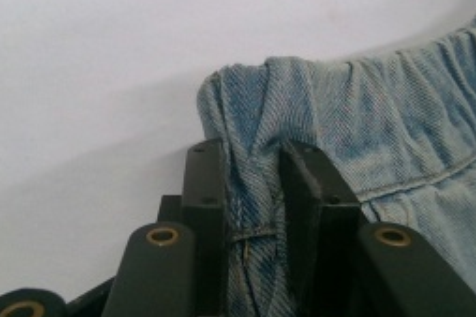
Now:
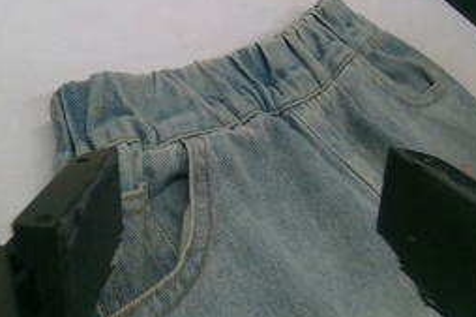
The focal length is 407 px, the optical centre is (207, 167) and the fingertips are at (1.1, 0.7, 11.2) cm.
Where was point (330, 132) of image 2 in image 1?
out of view
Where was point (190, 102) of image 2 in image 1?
[386, 126]
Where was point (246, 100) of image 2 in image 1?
[462, 136]
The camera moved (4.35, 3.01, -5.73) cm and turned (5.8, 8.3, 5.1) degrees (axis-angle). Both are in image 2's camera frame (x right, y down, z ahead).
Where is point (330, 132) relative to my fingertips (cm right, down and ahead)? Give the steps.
Match in image 1: out of view, so can't triangulate
Depth: about 22.3 cm
Right of the camera = (x - centre x) * depth / focal length = (330 - 207) * 22.3 / 407 = 6.7 cm
Down from the camera = (y - centre y) * depth / focal length = (132 - 167) * 22.3 / 407 = -1.9 cm
From the fingertips = (right, down, depth) - fingertips = (6.7, -1.9, 22.3) - (1.1, 0.7, 11.2) = (5.6, -2.6, 11.1) cm
If I closed now, would that point be between the fingertips? no
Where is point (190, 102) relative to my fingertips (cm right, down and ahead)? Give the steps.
Match in image 1: (386, 126)
Lens distortion: small
With the camera's turn undone = (386, 126) rotated by (-5.8, -8.3, -5.1) degrees = (316, 156)
Shift in x = 316 - 190 = 126 px
Pixels from centre = 316 - 207 = 109 px
Depth = (focal length * move right - pixels from centre * move ahead) / shift = (407 * 4.35 - 109 * (-5.73)) / 126 = (1770.45 - (-624.57)) / 126 = 2395.02 / 126 = 19.0 cm
Right of the camera = (x - centre x) * depth / focal length = (190 - 207) * 19.0 / 407 = -0.8 cm
Down from the camera = (y - centre y) * depth / focal length = (102 - 167) * 19.0 / 407 = -3.0 cm
From the fingertips = (right, down, depth) - fingertips = (-0.8, -3.0, 19.0) - (1.1, 0.7, 11.2) = (-1.9, -3.7, 7.8) cm
If I closed now, would that point be between the fingertips? no
